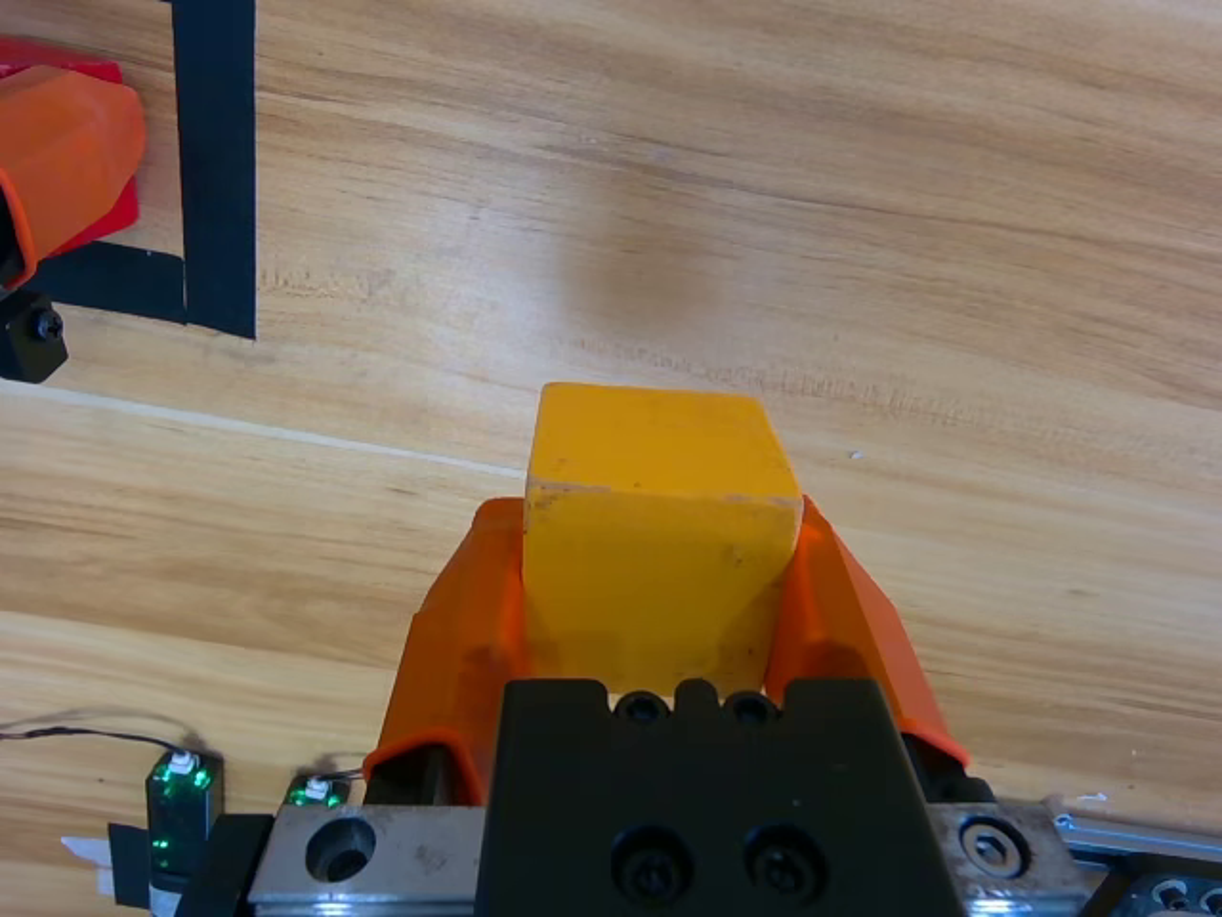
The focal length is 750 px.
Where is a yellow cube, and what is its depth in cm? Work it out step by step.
Position in the image: (663, 497)
Edge pixels: (526, 532), (791, 551)
Size in the image = sqrt((791 - 526)^2 + (551 - 532)^2) = 266 px
Physical size: about 4.1 cm
Depth = focal length * physical size / size in the image = 750 * 4.1 / 266 = 11.6 cm
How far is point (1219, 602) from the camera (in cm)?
26.4
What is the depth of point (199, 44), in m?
0.186
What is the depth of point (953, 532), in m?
0.251
